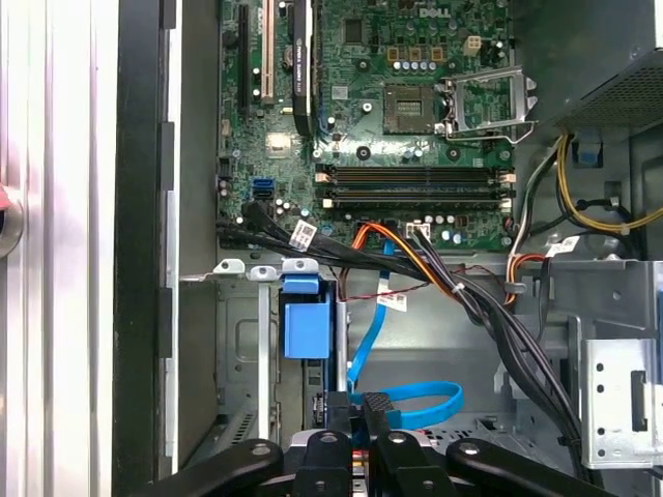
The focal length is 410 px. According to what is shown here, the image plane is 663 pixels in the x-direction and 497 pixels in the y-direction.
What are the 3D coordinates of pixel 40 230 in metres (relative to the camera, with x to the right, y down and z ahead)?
(-0.253, -0.020, 0.357)

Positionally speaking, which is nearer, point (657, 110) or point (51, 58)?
point (657, 110)

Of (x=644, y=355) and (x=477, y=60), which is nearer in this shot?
(x=644, y=355)

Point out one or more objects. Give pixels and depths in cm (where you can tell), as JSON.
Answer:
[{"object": "blue data cable", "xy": [441, 413]}, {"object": "carrier", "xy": [309, 322], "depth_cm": 19.6}]

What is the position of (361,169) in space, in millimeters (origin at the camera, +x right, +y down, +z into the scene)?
(26, -68, 333)

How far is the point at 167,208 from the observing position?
18.7 centimetres

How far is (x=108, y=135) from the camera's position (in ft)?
1.183

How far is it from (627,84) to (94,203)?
404 mm

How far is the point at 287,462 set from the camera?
0.355 ft

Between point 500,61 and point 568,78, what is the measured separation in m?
0.082

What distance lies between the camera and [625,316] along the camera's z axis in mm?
212

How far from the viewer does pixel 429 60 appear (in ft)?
1.126

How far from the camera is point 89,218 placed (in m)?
0.358

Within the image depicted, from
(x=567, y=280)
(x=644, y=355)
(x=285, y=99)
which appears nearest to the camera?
(x=644, y=355)

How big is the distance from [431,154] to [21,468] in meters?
0.441

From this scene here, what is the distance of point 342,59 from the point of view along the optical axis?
1.131 feet

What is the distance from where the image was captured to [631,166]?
1.159 ft

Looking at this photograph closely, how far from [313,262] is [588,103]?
219 millimetres
